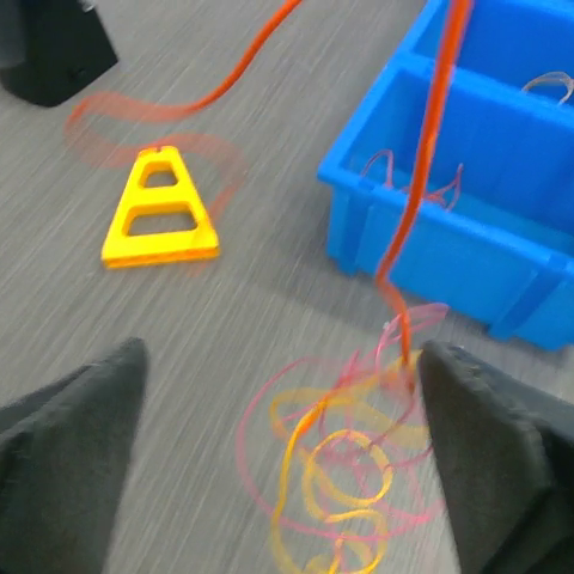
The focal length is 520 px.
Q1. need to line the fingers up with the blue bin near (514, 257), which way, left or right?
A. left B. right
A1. B

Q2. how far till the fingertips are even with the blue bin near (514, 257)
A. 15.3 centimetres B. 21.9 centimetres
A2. A

